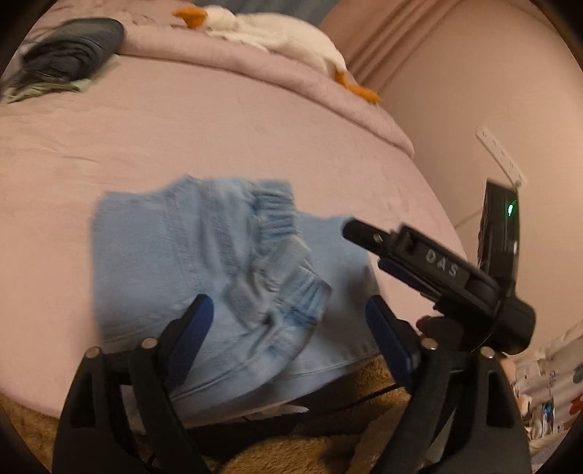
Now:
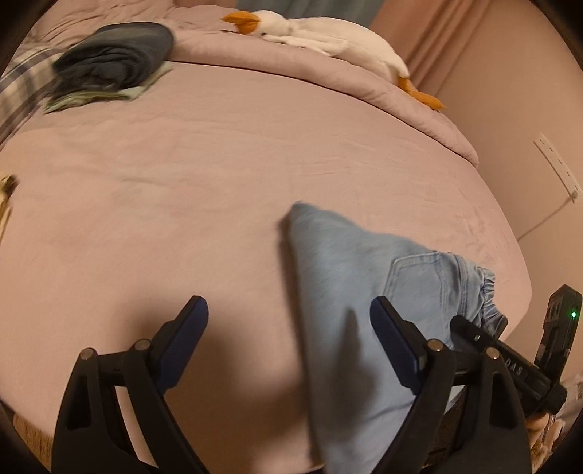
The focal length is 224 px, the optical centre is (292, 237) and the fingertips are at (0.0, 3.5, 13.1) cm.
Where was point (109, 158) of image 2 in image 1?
[56, 141]
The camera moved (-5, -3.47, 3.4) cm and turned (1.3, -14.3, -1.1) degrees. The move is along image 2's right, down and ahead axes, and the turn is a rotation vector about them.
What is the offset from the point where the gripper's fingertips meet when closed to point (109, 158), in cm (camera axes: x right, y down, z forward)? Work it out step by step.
Same point in image 1: (56, 141)
Lens distortion: too large to triangulate
Depth: about 16.9 cm
Right of the camera: about -19.8 cm
Down from the camera: about -8.6 cm
From the fingertips = (right, down, depth) - fingertips = (-19.8, -8.6, 16.9) - (0.0, 3.5, 13.1) = (-19.8, -12.1, 3.8) cm
Between the fingers? no
